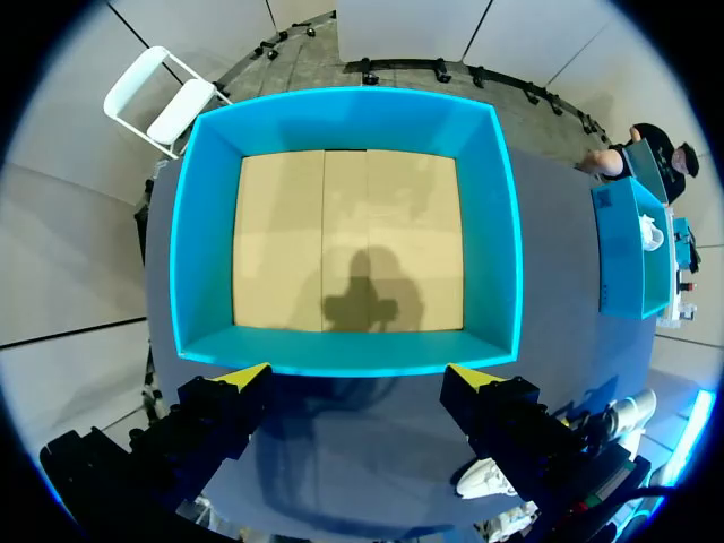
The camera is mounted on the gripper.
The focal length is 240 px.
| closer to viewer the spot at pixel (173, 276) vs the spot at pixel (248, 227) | The spot at pixel (173, 276) |
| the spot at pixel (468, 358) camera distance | 21.6 cm |
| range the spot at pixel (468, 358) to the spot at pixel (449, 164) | 29.5 cm |
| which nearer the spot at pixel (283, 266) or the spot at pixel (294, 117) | The spot at pixel (294, 117) |
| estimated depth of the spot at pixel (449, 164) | 34.0 cm |
